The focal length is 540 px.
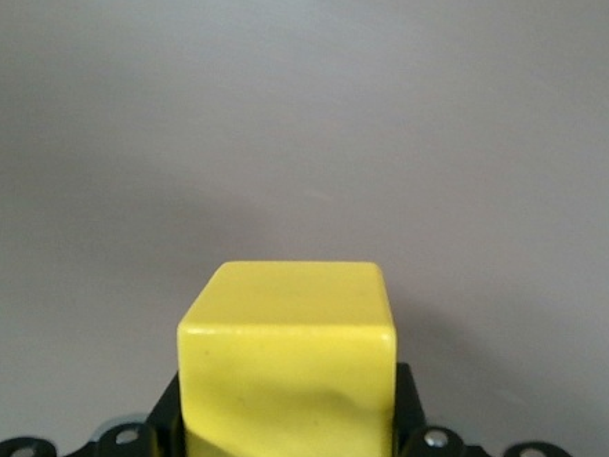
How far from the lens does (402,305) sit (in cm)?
25.4

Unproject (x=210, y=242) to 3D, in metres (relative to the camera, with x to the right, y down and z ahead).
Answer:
(-0.046, 0.006, 0.267)

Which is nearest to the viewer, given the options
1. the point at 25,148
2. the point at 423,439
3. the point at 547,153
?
the point at 423,439

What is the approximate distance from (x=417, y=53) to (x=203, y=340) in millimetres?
173

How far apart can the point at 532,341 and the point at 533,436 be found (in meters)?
0.046

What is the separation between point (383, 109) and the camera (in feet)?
0.803

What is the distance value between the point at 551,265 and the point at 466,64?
0.329ft

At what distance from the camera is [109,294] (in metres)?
0.279

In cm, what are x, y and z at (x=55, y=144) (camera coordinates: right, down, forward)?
(-12.6, -4.3, 27.5)

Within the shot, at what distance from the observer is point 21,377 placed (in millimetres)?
293

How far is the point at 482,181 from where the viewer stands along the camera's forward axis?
24.1 centimetres

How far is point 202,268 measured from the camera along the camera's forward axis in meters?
0.269

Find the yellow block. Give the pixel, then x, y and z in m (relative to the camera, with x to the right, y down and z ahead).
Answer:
(283,383), at (-0.005, 0.035, 0.124)

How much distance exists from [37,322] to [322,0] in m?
0.218

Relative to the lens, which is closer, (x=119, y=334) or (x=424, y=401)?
(x=424, y=401)

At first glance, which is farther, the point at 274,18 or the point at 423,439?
the point at 274,18

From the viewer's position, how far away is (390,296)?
0.254 m

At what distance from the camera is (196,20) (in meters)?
0.255
